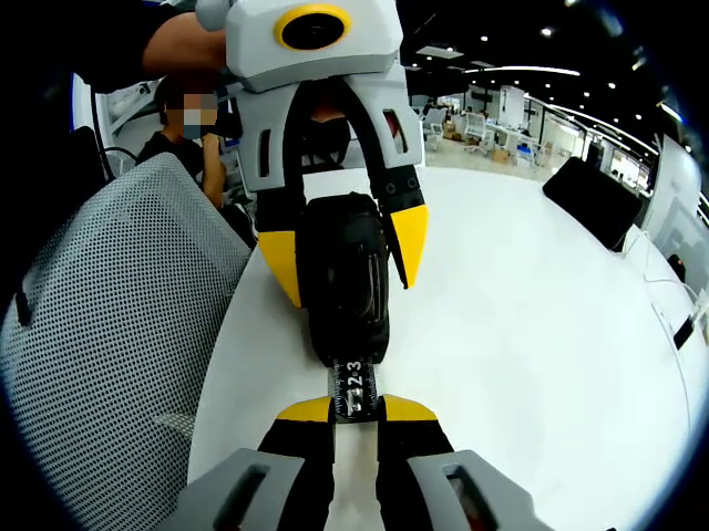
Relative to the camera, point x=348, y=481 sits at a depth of 8.9 cm.
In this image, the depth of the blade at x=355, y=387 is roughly 11.9 cm.
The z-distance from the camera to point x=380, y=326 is 12.6 cm.
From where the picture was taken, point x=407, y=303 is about 17.7 cm away.
